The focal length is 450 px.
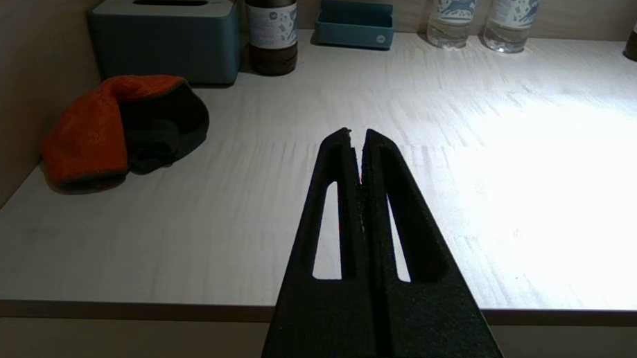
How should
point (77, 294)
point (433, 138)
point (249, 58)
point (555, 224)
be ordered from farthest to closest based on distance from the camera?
1. point (249, 58)
2. point (433, 138)
3. point (555, 224)
4. point (77, 294)

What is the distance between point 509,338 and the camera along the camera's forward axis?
1.108 ft

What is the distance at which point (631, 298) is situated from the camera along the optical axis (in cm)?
32.9

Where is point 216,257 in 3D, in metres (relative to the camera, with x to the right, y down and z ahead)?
(-0.077, 0.060, 0.345)

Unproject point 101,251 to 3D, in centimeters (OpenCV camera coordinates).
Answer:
(-16.6, 5.5, 34.7)

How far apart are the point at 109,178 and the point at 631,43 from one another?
2.414 ft

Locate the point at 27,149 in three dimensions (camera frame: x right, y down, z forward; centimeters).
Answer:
(-26.6, -2.7, 40.9)

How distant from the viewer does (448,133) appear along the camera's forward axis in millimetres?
492

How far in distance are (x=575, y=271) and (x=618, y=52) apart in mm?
518

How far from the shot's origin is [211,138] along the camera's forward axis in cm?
46.5

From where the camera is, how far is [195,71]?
20.91 inches

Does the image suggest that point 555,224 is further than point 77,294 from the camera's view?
Yes

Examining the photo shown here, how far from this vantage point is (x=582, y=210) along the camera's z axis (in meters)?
0.402

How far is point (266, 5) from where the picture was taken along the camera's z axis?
521 mm

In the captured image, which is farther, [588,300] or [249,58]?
[249,58]

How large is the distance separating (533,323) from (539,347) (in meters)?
0.034

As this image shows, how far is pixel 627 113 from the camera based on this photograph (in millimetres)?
542

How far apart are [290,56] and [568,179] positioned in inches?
13.68

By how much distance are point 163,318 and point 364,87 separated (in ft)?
1.202

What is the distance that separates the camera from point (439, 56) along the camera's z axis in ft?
2.153

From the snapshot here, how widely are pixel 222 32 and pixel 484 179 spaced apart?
0.322 meters

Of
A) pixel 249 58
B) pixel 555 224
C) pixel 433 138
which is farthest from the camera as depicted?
pixel 249 58
